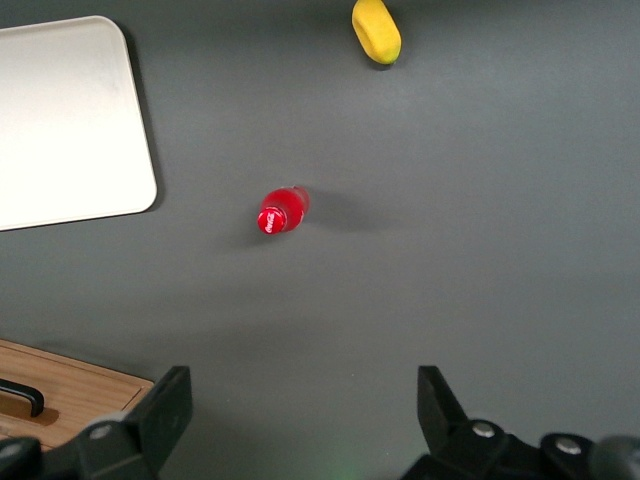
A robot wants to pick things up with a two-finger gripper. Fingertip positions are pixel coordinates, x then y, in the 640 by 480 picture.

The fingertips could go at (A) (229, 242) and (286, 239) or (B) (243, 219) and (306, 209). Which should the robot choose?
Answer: B

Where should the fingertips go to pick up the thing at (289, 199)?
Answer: [[271, 248], [274, 183]]

